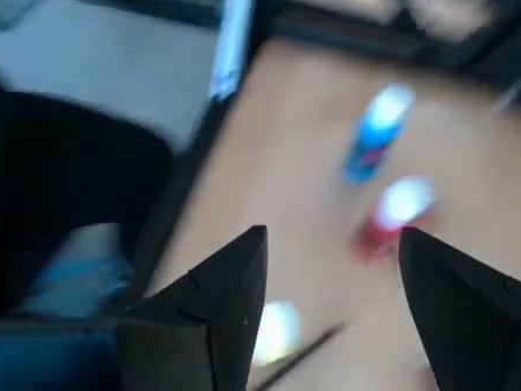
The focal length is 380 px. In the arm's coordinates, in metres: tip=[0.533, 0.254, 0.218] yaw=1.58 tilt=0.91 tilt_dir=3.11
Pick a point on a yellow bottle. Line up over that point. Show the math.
Yellow bottle: at (270, 328)
Going straight down, the gripper lands at: (298, 349)
Gap right in the picture ~ -0.020 m
Gap up in the picture ~ -0.002 m
Picture right, in the arm's axes = (cos(yaw), sin(yaw)) = (cos(1.58), sin(1.58)) = (-0.009, 1.000)
Picture up, in the arm's axes = (-sin(yaw), cos(yaw)) = (-1.000, -0.009)
Move = gap right * picture right + gap up * picture up = -0.020 * (-0.009, 1.000) + (-0.002) * (-1.000, -0.009) = (0.002, -0.020) m
Goal = tip + move = (0.533, 0.254) + (0.002, -0.020) = (0.535, 0.234) m
Length of the move = sqrt(0.002**2 + (-0.020)**2) = 0.02010 m
Lined up already (within 0.02 m)? 0.02010 >= 0.02, so no
